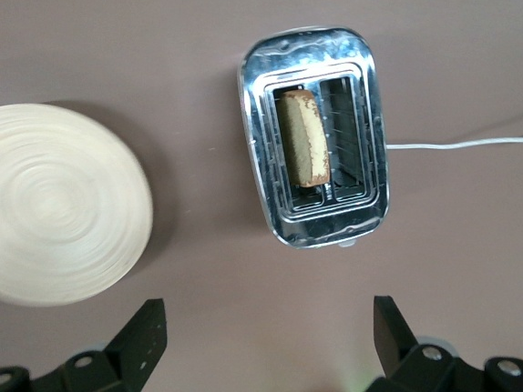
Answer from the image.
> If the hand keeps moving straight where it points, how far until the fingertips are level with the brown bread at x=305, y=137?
22.3 cm
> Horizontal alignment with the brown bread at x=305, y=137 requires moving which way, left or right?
right
